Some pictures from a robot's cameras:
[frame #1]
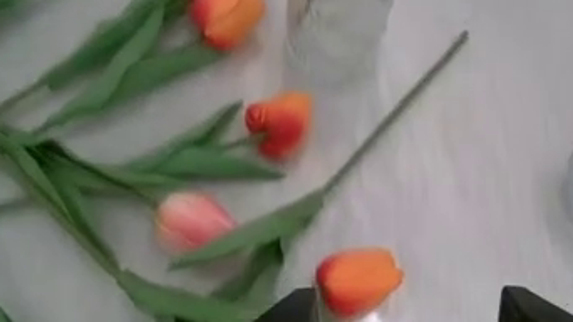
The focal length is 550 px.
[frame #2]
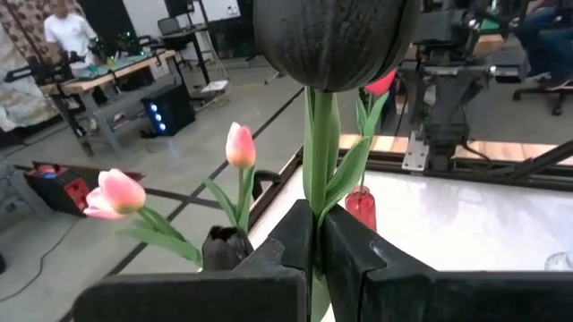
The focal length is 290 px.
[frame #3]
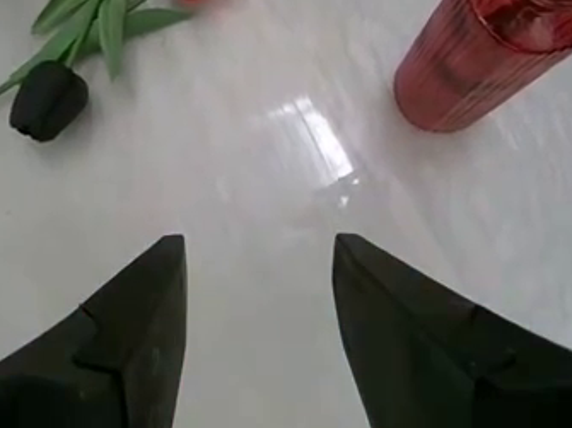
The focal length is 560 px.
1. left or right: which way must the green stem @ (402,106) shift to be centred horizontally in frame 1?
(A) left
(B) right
A
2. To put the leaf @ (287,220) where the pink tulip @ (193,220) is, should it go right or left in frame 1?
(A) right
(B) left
B
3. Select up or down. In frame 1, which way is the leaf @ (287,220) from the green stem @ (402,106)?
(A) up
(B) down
B
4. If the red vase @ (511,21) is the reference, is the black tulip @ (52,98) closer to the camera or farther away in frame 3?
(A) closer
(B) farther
B
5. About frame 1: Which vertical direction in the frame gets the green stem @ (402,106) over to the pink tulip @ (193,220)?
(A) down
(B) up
A
